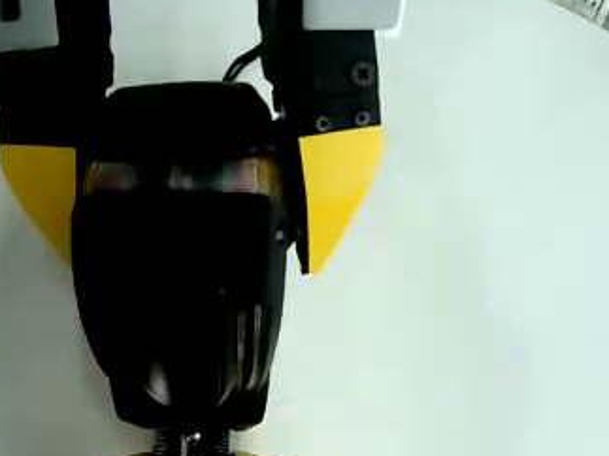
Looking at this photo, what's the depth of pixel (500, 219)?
18.9 cm
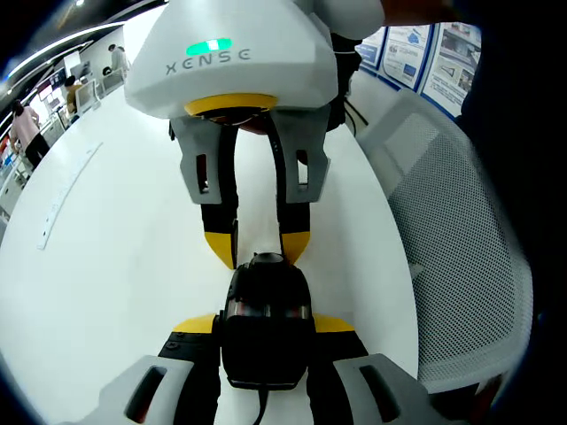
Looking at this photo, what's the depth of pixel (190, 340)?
6.7 cm
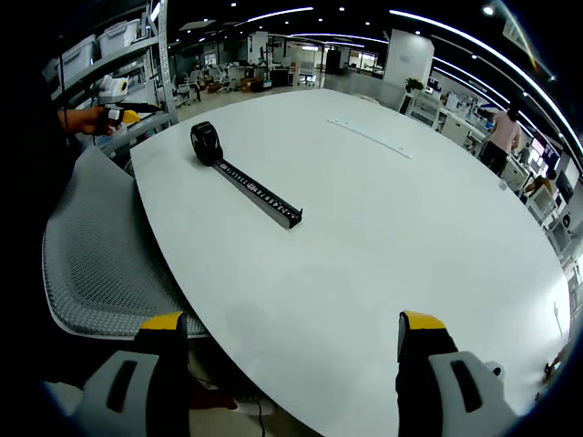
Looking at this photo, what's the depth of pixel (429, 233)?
28.0 cm
